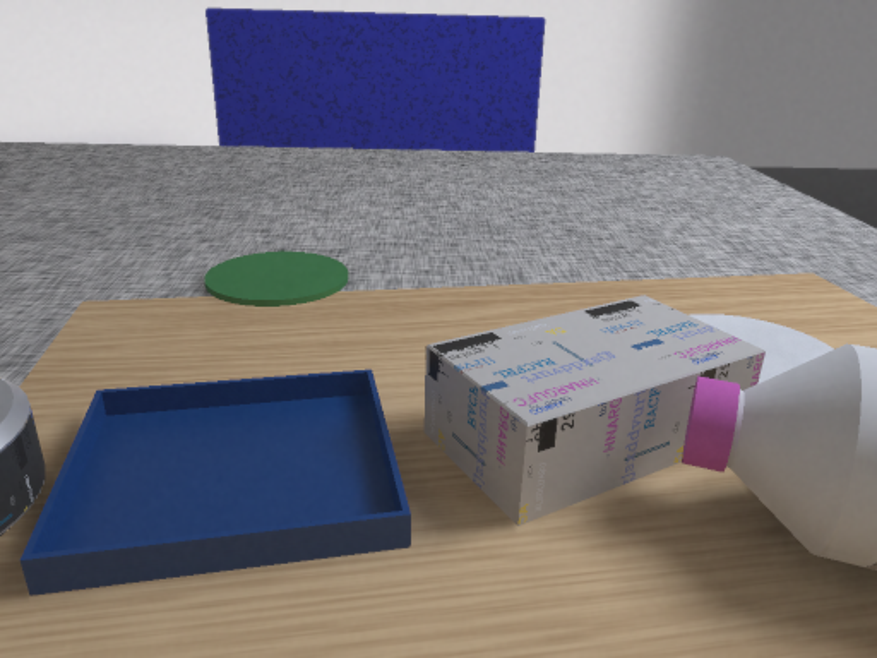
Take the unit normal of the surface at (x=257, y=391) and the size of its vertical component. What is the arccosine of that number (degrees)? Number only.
90
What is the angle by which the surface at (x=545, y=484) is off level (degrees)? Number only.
90
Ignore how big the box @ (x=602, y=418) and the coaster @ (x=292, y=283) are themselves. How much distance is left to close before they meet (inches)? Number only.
6.0
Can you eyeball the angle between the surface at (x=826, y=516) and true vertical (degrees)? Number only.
7
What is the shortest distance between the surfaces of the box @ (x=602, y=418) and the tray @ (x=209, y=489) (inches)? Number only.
0.7
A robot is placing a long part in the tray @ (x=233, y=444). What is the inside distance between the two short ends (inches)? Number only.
4.2
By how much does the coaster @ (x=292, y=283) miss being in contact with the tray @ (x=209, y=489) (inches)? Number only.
4.3
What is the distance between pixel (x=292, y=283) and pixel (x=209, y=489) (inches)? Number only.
7.8
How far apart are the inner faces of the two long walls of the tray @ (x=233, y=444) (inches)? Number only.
3.7
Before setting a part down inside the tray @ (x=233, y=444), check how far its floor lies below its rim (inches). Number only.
0.4
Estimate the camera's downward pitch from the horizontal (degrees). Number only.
25
